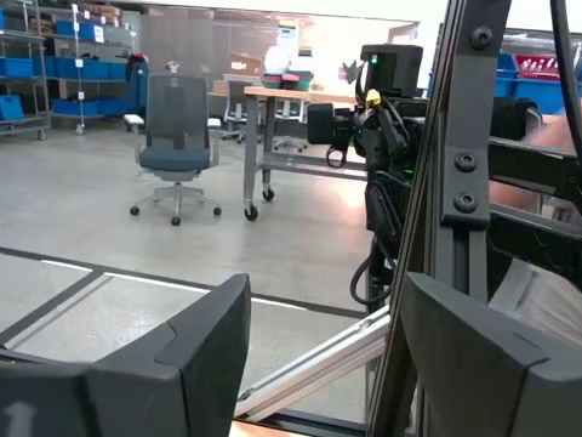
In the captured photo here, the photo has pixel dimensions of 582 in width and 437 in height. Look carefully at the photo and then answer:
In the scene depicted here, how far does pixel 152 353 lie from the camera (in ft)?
0.20

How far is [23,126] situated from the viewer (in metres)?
4.59

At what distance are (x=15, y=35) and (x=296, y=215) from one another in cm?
353.1

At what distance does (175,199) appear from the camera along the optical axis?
3.14 m

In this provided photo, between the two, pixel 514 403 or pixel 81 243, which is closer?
pixel 514 403

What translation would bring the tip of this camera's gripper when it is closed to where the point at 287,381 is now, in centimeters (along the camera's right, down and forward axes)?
(-1.3, 10.1, 18.0)

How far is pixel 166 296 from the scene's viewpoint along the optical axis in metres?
1.92

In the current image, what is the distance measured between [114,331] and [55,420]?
181.2 cm

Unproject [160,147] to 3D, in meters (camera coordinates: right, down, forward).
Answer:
(-0.759, -0.413, 2.289)

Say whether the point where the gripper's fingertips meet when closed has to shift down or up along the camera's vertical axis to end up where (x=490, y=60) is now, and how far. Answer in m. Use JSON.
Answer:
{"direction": "up", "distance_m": 0.098}

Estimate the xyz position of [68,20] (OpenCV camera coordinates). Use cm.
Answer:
(-244.0, -217.4, 429.1)

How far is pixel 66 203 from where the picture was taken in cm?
289.6

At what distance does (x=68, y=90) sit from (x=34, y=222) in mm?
2794

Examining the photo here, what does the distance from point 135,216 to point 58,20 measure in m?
2.93

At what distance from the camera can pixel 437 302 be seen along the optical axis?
8.4 cm

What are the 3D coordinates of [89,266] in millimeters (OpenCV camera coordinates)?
(-1084, 257, 2100)

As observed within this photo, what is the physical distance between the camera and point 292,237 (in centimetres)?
271.6

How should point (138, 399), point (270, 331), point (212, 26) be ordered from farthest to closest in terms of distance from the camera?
point (212, 26), point (270, 331), point (138, 399)

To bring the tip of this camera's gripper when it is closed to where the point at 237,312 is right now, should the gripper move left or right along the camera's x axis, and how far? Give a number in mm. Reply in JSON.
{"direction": "left", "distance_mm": 22}

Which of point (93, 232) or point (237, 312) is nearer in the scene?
point (237, 312)

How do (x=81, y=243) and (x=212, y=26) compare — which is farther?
(x=212, y=26)

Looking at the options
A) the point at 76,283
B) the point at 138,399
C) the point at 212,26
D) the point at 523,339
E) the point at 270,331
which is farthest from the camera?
the point at 212,26

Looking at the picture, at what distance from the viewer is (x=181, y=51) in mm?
4423

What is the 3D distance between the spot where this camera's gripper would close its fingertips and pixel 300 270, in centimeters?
219.4

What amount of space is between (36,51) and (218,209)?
10.275 feet

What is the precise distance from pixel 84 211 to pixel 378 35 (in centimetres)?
291.6

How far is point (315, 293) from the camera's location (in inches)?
80.96
